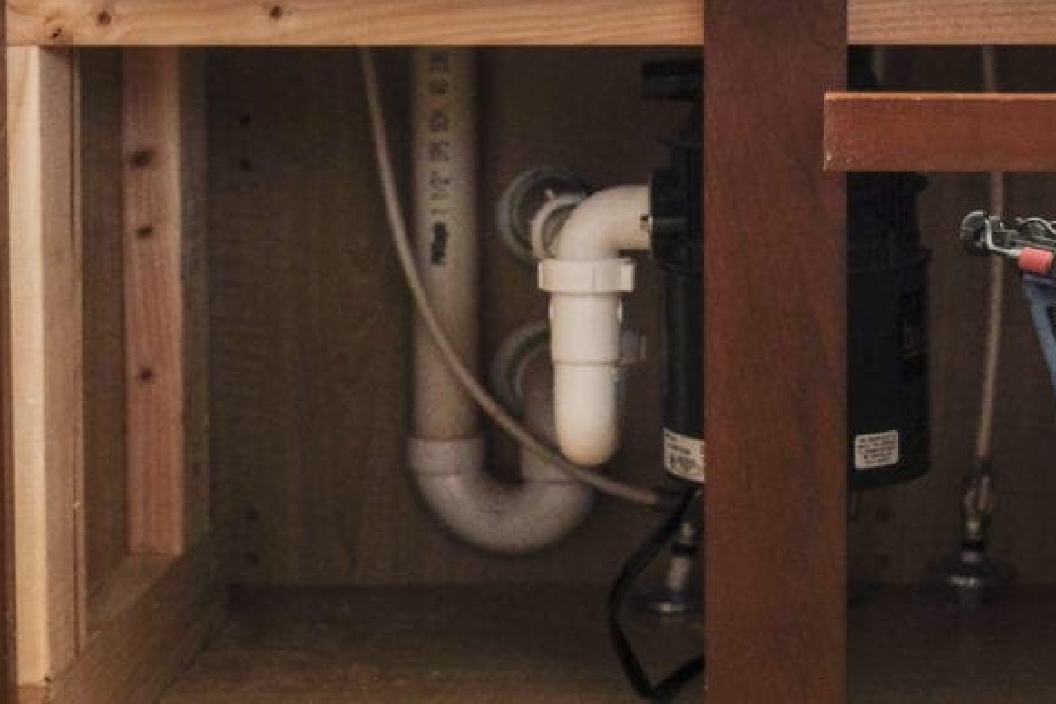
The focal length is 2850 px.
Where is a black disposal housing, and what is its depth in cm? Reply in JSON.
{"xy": [870, 302], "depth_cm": 172.0}
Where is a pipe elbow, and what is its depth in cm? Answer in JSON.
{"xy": [594, 316], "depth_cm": 173.2}
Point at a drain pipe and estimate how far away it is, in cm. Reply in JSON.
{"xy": [461, 322], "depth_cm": 191.3}
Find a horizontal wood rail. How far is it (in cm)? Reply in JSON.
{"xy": [868, 6], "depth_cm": 151.3}
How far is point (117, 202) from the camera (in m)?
1.75
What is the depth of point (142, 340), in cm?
177.9
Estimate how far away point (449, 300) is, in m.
1.91
